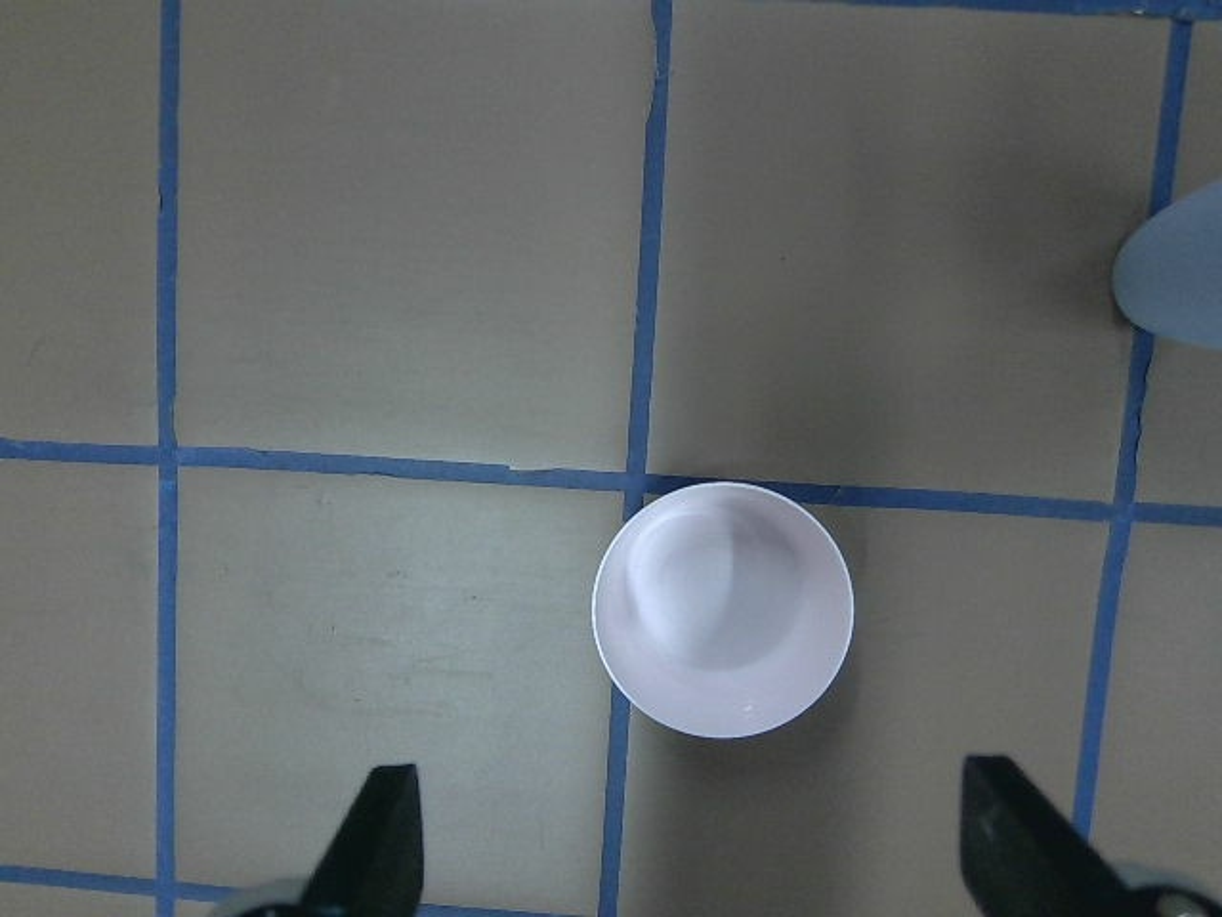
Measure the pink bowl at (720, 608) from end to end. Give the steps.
Real size ≈ 12.1 cm
Opposite edges: (592, 610), (854, 610)
Apparent size = 854 - 592 = 262 px
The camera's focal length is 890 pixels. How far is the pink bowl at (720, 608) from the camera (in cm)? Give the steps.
Depth = focal length × real size / apparent size = 890 × 12.1 / 262 = 41.1 cm
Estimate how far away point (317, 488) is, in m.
0.45
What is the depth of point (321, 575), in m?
0.46
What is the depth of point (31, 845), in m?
0.48
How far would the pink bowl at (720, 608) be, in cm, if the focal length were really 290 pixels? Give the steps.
Depth = focal length × real size / apparent size = 290 × 12.1 / 262 = 13.4 cm
